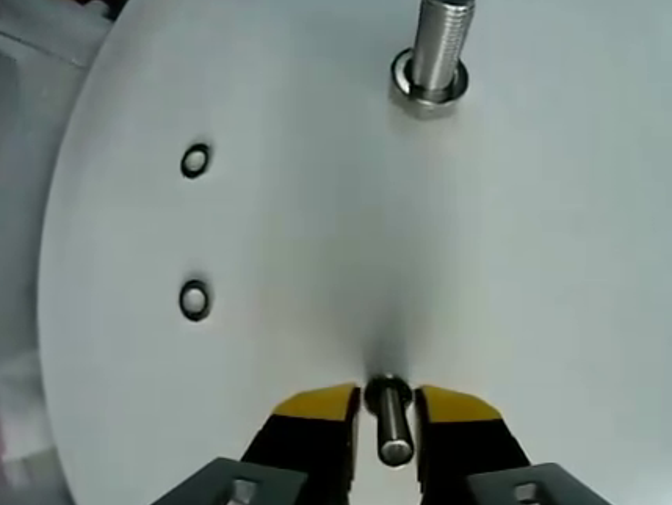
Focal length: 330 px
Q1. Looking at this photo, is point (572, 452) or point (137, 463) farther from where the picture was taken?
A1. Point (137, 463).

Q2. Distance of point (450, 254) from camera < 9 cm?
A2. No.

Q3. Estimate depth: point (386, 116). (in cm)
A3. 14.6 cm.

Q4. Depth reading at point (279, 300)? (in cm)
A4. 13.9 cm.

Q5. Measure how far point (572, 452) and point (552, 30) are from each other. (in cm)
A5. 25.1 cm.

Q6. Checking: how far is point (450, 254) from point (137, 463)? (in cm)
A6. 20.3 cm.

Q7. Distance from point (386, 116) to point (118, 276)? (in cm)
A7. 16.1 cm.

Q8. Quick one: depth of point (552, 30)? (in cm)
A8. 14.6 cm.

